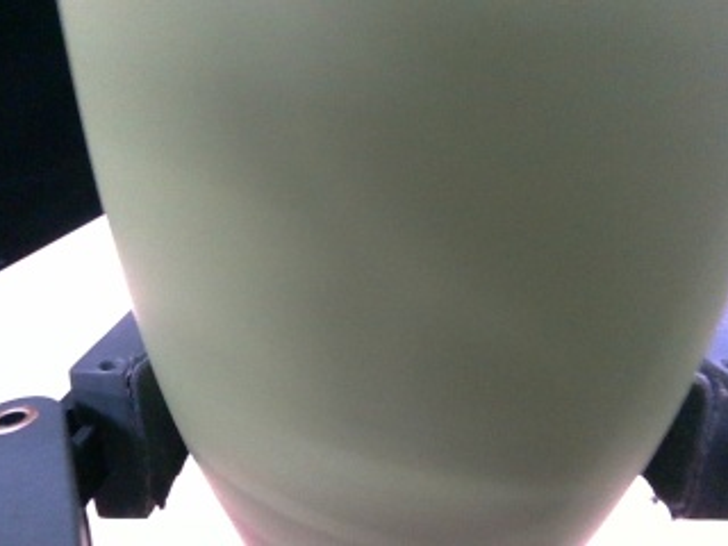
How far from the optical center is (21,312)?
420mm

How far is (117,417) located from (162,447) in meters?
0.010

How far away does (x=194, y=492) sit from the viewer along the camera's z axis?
305 mm

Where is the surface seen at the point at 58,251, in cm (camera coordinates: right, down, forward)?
(-30.7, -2.2, 48.7)

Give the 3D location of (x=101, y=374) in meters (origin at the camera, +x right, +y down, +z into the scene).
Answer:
(-0.037, 0.014, 0.068)

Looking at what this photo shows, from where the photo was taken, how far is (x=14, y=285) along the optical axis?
44.8cm

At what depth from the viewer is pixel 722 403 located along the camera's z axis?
68 mm

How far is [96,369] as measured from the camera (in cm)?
6.8

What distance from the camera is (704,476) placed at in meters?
0.071

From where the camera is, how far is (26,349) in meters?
0.389

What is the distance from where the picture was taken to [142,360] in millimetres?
72

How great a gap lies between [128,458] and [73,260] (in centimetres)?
47.5

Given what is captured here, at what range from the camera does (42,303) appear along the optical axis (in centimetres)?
42.9

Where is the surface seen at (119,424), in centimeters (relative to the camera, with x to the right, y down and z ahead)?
(-3.5, 2.2, 7.0)
